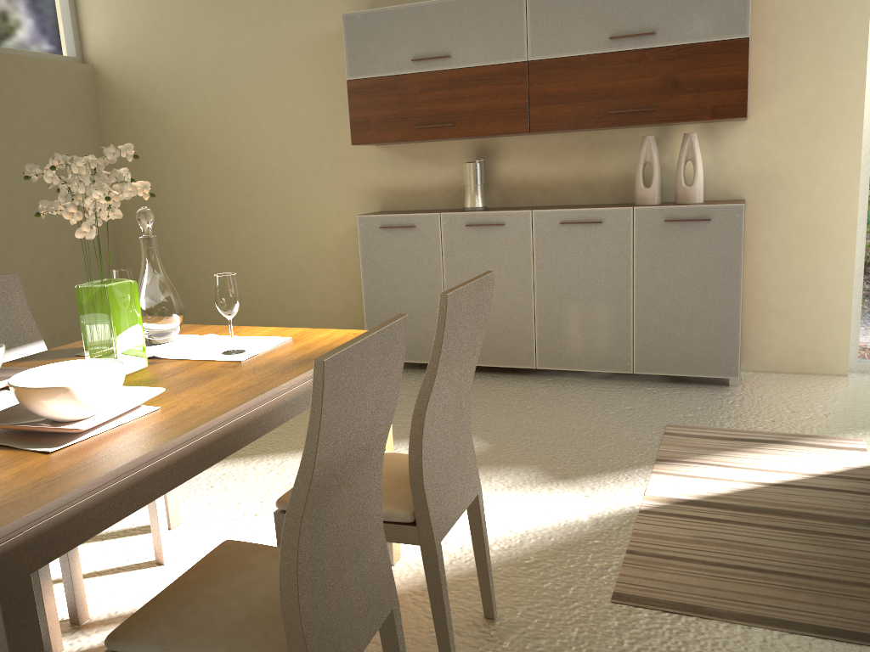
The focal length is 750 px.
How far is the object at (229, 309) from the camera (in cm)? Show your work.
Edges: (224, 272), (233, 356)
Actual size ≈ 24.3 cm
Apparent size = √((233 - 224)² + (356 - 272)²) = 84 px
Depth = focal length · actual size / apparent size = 750 · 24.3 / 84 = 217.0 cm
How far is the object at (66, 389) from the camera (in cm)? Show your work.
Edges: (8, 385), (124, 370)
Actual size ≈ 25.5 cm
Apparent size = √((124 - 8)² + (385 - 370)²) = 117 px
Depth = focal length · actual size / apparent size = 750 · 25.5 / 117 = 163.5 cm
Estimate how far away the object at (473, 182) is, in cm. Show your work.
Edges: (473, 160), (475, 209)
Actual size ≈ 30.6 cm
Apparent size = √((475 - 473)² + (209 - 160)²) = 49 px
Depth = focal length · actual size / apparent size = 750 · 30.6 / 49 = 468.4 cm
